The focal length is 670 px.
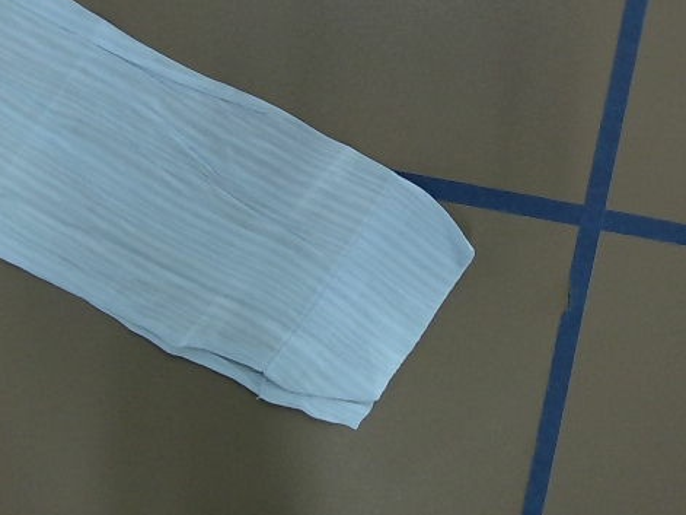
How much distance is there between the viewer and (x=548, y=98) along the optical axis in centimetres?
30.9

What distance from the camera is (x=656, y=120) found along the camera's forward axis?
0.31m

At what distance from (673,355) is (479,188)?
0.393ft

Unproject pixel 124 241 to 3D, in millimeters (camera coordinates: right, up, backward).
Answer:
(-101, 7, -311)

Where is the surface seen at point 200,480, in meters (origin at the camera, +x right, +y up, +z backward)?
(-0.068, -0.106, -0.321)

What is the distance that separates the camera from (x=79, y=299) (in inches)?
12.39

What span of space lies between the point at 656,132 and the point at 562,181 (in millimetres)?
48

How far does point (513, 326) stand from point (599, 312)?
0.04 meters

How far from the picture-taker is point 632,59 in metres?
0.31

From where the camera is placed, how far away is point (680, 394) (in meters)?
0.32

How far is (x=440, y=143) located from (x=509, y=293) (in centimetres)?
7.7

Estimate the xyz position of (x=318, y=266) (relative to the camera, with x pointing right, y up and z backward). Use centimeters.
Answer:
(-1.1, -0.4, -31.2)

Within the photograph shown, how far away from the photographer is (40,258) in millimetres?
311

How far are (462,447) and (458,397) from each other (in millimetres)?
24

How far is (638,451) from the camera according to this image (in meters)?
0.32

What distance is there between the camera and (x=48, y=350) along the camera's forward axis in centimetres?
31.6

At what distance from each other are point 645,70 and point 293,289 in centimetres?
19.1

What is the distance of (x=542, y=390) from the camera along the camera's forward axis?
0.32m
